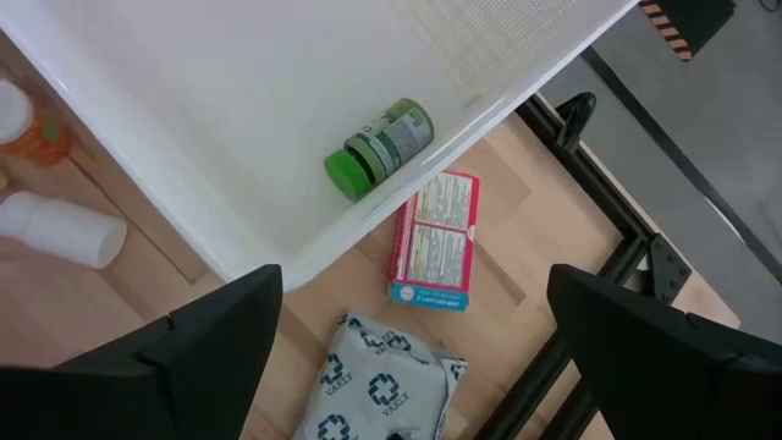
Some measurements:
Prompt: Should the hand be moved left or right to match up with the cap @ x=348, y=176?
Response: left

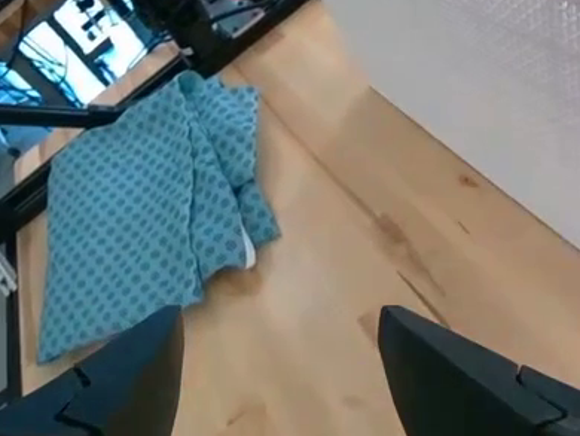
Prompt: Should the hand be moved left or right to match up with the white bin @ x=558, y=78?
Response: right

